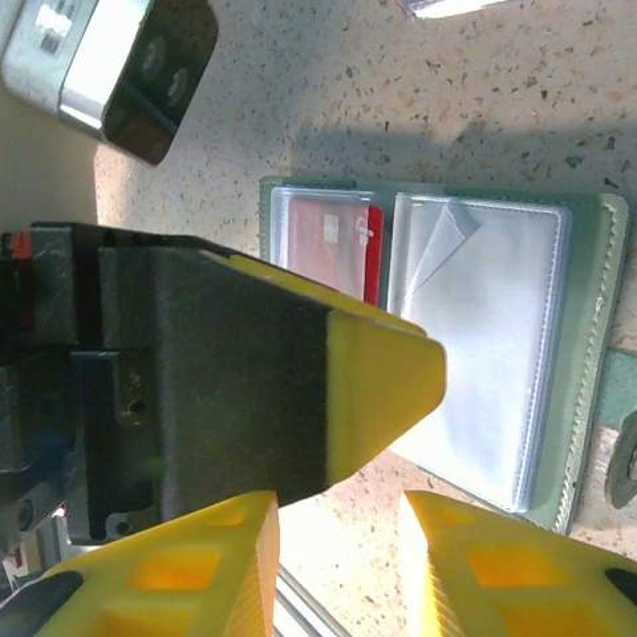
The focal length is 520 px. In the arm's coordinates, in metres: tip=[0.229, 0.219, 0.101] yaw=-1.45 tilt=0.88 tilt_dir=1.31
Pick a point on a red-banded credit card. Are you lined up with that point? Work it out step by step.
Red-banded credit card: at (332, 242)
Going straight down, the gripper lands at: (559, 408)
Error right in the image ~ -0.093 m
Error up in the image ~ 0.047 m
Image right, in the arm's axes = (cos(yaw), sin(yaw)) = (cos(-1.45), sin(-1.45)) = (0.121, -0.993)
Image up, in the arm's axes = (-sin(yaw), cos(yaw)) = (0.993, 0.121)
Move = error right * image right + error up * image up = -0.093 * (0.121, -0.993) + 0.047 * (0.993, 0.121) = (0.035, 0.098) m
New position = tip + move = (0.229, 0.219) + (0.035, 0.098) = (0.264, 0.317) m
Length of the move = sqrt(0.035**2 + 0.098**2) = 0.104 m
Lined up (within 0.02 m)? 0.104 >= 0.02, so no
